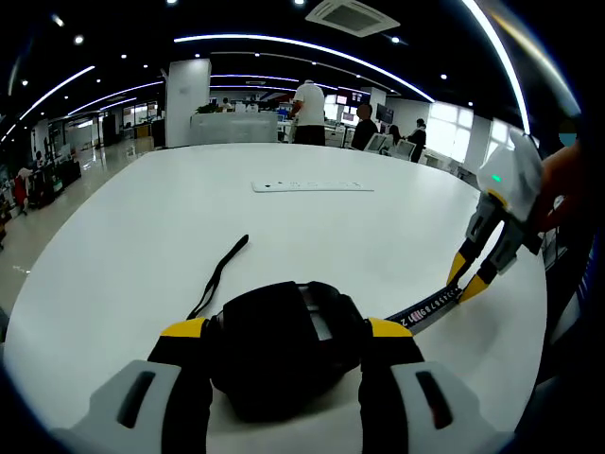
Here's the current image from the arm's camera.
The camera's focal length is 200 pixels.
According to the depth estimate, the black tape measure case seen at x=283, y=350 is 7.5 cm from the camera.
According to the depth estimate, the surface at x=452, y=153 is 409.3 cm from the camera.
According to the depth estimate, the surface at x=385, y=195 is 46.4 cm from the camera.
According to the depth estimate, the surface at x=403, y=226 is 33.0 cm from the camera.
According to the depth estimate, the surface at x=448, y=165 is 410.7 cm from the camera.
